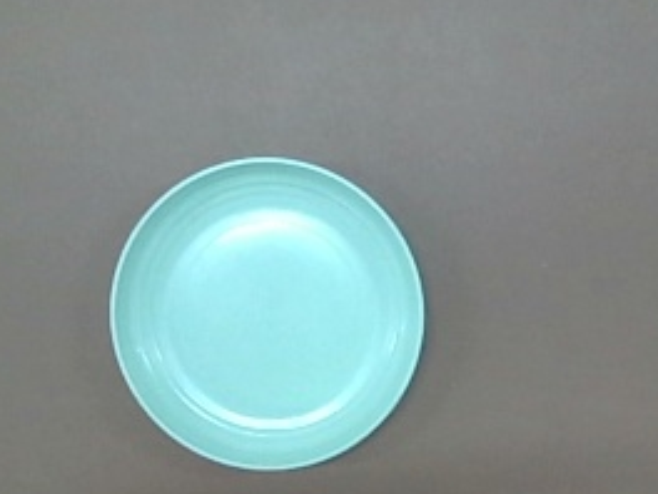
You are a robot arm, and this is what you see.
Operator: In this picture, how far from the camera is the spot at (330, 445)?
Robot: 24 in
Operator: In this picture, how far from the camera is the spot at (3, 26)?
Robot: 25 in
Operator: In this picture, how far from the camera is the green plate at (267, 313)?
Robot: 25 in
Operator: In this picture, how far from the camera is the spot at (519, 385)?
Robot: 25 in
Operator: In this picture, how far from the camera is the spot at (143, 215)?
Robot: 25 in
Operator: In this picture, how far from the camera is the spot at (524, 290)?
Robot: 25 in
